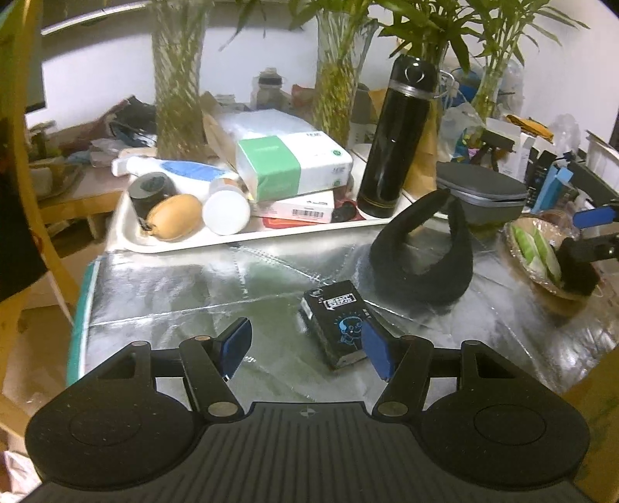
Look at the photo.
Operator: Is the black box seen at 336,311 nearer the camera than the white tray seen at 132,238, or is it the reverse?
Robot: Of the black box seen at 336,311 and the white tray seen at 132,238, the shallower in depth is the black box.
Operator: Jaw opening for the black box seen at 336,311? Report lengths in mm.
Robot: The real-world width of the black box seen at 336,311 is close to 52 mm.
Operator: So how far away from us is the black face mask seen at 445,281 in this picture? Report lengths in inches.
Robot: The estimated depth of the black face mask seen at 445,281 from the camera is 11.5 in.
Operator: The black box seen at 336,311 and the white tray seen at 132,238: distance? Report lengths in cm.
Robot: A string stretched from the black box seen at 336,311 to the white tray seen at 132,238 would measure 24.8 cm.
